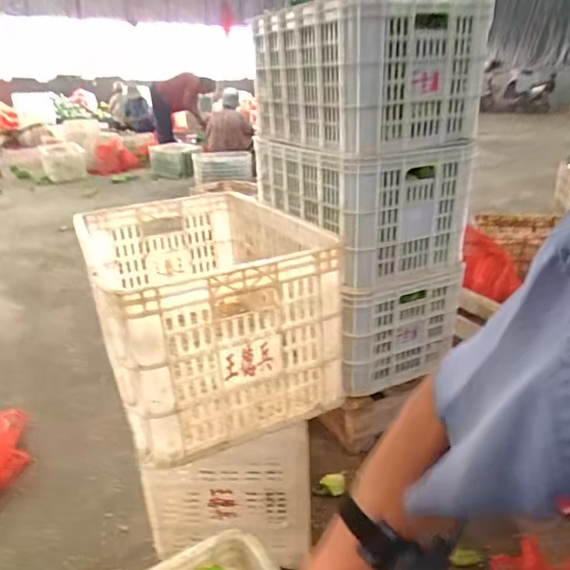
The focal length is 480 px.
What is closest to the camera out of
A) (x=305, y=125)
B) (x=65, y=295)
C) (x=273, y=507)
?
(x=273, y=507)

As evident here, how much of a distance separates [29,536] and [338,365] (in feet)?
2.416

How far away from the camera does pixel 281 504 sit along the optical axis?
828 mm

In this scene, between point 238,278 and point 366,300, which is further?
point 366,300

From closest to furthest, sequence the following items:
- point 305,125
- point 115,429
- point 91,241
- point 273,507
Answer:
1. point 273,507
2. point 91,241
3. point 305,125
4. point 115,429

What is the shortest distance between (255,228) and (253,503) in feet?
1.749

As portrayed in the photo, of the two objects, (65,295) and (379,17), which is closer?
(379,17)

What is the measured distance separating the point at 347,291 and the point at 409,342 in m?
0.253

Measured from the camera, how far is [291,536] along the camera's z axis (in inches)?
32.88

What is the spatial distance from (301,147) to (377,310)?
1.381ft

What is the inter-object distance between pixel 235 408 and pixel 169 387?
10.4cm

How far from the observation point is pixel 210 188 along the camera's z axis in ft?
9.520

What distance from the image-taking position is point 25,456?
1.160m

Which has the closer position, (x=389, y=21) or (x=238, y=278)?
(x=238, y=278)

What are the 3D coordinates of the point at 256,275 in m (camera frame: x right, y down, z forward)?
(-0.038, -0.013, 0.633)

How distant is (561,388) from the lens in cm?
22.6

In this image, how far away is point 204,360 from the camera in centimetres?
65.0

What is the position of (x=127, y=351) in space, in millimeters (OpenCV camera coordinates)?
(-203, 85, 615)

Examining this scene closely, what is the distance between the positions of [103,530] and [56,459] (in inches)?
11.36

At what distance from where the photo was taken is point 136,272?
104.7 cm

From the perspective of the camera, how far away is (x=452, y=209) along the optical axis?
43.66 inches

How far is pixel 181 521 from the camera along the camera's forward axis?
842 mm

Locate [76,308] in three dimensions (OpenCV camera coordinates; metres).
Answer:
(-0.803, 0.090, 1.840)
